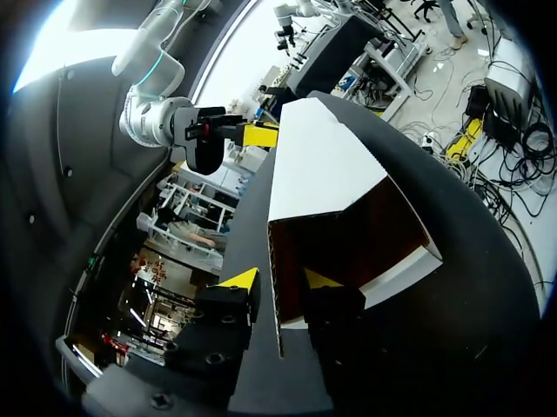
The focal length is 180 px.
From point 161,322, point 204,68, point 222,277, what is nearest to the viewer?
point 222,277

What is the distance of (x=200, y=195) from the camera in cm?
371.4

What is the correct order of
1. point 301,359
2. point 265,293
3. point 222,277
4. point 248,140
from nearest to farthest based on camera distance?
point 301,359 → point 248,140 → point 265,293 → point 222,277

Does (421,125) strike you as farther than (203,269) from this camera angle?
No

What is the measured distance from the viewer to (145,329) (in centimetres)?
357.5

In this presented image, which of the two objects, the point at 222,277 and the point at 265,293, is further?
the point at 222,277

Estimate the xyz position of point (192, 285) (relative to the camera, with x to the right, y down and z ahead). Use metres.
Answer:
(-2.192, 2.045, 3.918)

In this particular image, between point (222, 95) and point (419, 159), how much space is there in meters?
5.17

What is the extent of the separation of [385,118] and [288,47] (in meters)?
1.24

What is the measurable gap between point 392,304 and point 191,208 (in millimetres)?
3918

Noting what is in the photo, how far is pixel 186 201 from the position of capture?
11.686ft

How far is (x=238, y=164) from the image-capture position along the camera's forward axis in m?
4.56

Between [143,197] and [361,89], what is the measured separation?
494.9 cm

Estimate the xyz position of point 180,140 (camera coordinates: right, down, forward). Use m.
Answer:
(-0.163, -0.105, 0.257)

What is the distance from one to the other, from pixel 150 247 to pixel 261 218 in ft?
11.82

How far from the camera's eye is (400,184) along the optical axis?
132mm

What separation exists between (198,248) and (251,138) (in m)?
3.16

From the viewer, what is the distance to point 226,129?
0.688ft

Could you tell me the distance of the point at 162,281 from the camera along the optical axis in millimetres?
2643

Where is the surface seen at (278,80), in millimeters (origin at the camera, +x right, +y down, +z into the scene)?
(-30, -2904, 3607)

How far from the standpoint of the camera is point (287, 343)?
6.58 inches

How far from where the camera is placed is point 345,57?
2.629 ft

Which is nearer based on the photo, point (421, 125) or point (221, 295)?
point (221, 295)
